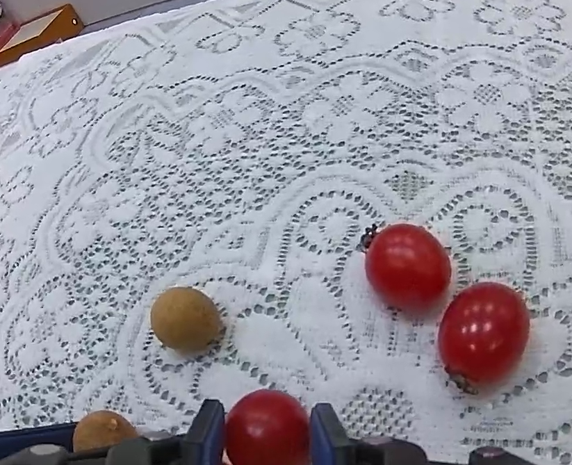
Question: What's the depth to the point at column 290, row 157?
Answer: About 27.0cm.

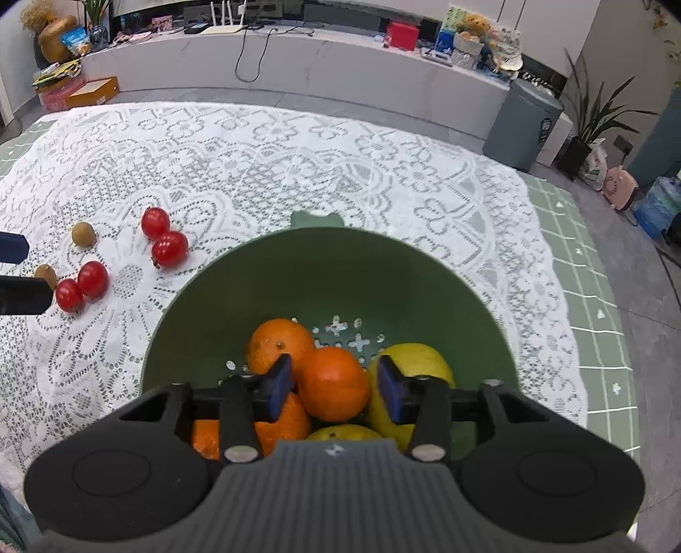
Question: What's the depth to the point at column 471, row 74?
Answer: About 111.7cm.

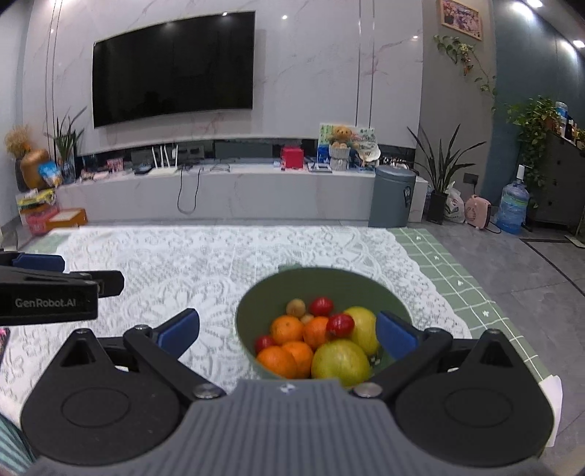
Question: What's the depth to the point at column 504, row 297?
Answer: About 106.0cm.

